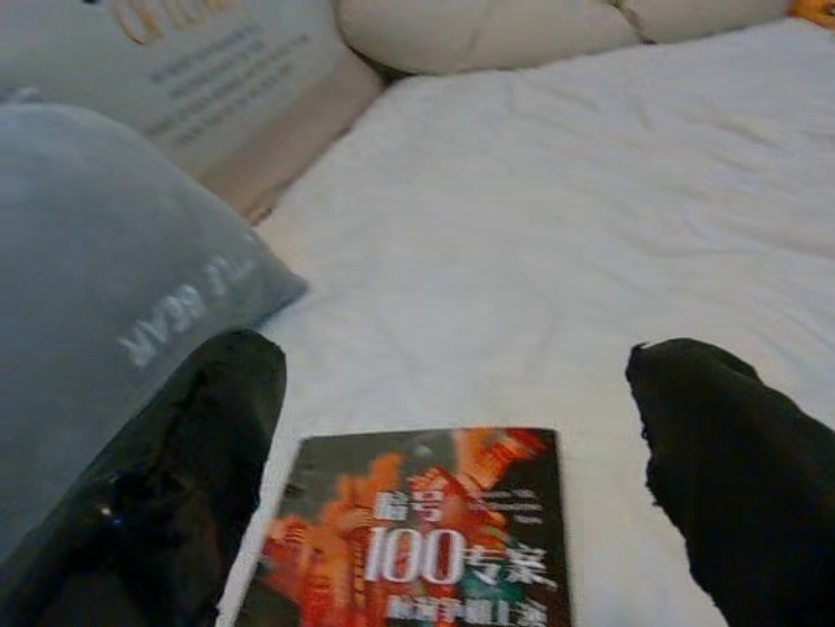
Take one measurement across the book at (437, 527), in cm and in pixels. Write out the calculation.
Physical size: about 14.5 cm
Edges: (270, 527), (562, 527)
Size in the image = 562 - 270 = 292 px
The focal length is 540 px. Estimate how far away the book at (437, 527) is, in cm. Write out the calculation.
Depth = focal length * physical size / size in the image = 540 * 14.5 / 292 = 26.8 cm
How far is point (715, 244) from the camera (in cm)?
43.1
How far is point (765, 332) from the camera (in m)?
0.345
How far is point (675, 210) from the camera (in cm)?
48.5
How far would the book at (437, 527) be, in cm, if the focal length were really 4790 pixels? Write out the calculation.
Depth = focal length * physical size / size in the image = 4790 * 14.5 / 292 = 237.9 cm
